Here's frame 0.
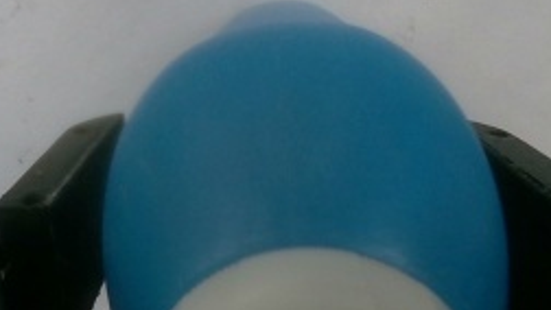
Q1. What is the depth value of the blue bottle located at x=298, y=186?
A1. 6.5 cm

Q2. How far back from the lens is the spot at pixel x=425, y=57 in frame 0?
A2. 20.9 cm

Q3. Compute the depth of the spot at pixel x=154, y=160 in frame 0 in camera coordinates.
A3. 7.1 cm

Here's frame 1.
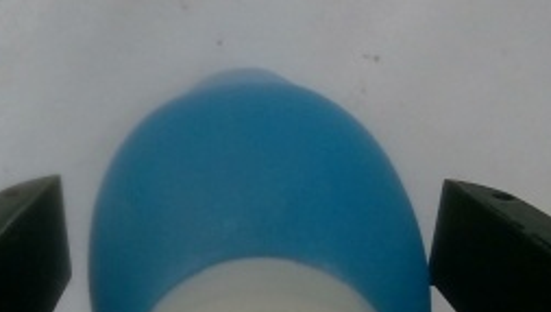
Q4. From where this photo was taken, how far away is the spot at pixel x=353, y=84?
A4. 22.5 cm

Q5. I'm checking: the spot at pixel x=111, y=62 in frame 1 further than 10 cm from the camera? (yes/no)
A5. yes

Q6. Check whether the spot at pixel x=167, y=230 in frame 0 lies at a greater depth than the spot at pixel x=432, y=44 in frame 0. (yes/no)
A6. no

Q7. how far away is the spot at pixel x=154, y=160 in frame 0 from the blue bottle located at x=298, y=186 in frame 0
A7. 2.3 cm

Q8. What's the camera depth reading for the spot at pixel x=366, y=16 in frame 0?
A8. 20.3 cm

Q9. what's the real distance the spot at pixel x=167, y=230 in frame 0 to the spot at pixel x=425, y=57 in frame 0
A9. 17.1 cm

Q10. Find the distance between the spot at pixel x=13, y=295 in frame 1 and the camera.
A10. 7.5 cm

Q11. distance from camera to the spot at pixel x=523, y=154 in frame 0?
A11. 9.2 cm

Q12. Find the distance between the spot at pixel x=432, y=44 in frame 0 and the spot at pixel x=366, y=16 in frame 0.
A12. 3.1 cm

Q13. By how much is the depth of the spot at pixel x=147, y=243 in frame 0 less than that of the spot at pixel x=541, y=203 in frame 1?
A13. 17.4 cm

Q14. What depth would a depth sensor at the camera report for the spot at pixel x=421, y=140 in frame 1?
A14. 23.2 cm

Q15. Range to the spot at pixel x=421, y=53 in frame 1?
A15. 22.5 cm

